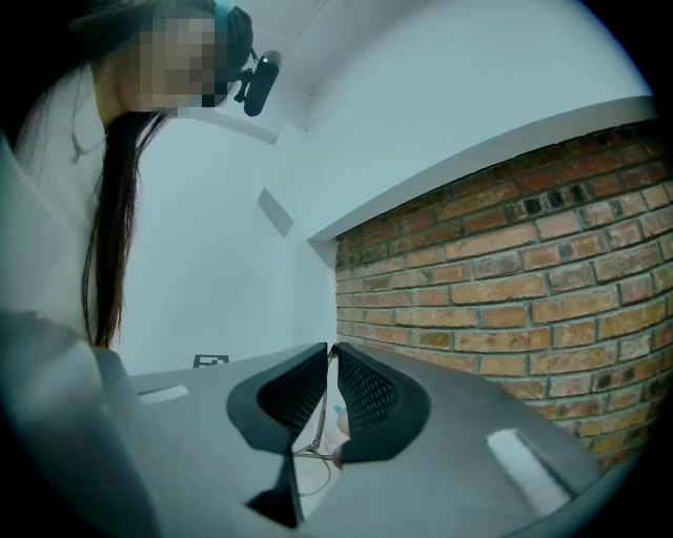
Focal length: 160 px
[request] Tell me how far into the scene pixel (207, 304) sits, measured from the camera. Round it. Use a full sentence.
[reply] Pixel (207, 304) is at a depth of 51 cm.
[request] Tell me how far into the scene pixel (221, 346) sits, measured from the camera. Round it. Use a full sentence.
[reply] Pixel (221, 346) is at a depth of 50 cm.
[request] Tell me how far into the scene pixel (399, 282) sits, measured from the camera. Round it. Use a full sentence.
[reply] Pixel (399, 282) is at a depth of 49 cm.
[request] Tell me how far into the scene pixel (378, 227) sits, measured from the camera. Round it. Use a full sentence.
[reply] Pixel (378, 227) is at a depth of 59 cm.
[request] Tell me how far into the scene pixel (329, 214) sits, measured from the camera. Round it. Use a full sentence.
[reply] Pixel (329, 214) is at a depth of 58 cm.
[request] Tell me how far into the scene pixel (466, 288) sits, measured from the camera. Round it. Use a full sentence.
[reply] Pixel (466, 288) is at a depth of 34 cm.
